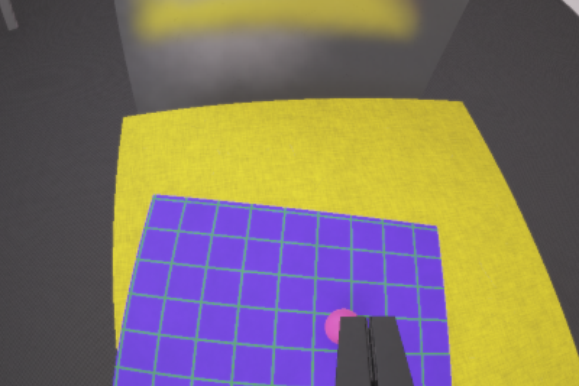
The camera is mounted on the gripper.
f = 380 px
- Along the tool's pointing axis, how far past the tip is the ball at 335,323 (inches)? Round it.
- 8 inches
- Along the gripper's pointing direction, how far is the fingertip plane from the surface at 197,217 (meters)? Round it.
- 0.31 meters
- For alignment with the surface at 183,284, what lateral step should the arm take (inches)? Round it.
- left: 8 inches
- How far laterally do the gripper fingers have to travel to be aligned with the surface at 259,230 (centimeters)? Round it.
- left: 11 centimeters
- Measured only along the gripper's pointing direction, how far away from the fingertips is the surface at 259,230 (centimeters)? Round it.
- 31 centimeters
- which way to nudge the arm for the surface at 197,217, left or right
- left
